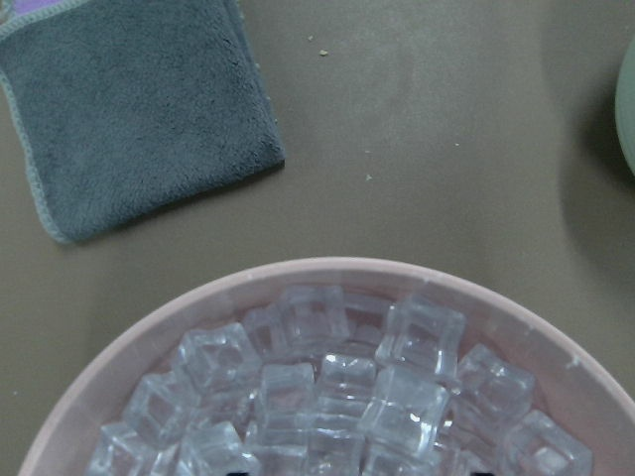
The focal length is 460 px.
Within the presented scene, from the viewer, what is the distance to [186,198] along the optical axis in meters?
0.237

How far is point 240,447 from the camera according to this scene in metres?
0.173

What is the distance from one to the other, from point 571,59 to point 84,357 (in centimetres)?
29.1

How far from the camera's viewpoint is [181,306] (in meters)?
0.132

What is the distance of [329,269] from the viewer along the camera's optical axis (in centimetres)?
13.1

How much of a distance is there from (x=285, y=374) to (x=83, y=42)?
0.641 ft

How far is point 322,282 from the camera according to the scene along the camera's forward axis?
153 mm

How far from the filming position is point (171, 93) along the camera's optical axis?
230 millimetres

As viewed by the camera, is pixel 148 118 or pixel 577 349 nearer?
pixel 577 349

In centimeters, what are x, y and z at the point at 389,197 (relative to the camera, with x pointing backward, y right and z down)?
(-23.2, 3.6, -2.0)

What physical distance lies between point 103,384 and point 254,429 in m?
0.060

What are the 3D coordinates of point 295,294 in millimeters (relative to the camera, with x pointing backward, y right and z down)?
(-158, -8, 20)

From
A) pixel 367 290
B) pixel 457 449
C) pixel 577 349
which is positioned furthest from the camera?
pixel 457 449

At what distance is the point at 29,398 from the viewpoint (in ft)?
0.773

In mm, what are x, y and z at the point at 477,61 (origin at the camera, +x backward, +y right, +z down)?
(-234, 81, -89)

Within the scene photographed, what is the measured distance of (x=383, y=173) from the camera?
0.764ft

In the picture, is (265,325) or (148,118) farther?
(148,118)

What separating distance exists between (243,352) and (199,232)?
8.7cm

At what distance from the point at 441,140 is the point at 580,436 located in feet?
0.469

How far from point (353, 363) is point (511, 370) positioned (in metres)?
0.057

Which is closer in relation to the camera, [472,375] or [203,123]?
[472,375]

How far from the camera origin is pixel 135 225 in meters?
0.237

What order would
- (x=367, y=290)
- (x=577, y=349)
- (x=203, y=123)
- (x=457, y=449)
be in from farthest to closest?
(x=203, y=123) → (x=457, y=449) → (x=367, y=290) → (x=577, y=349)
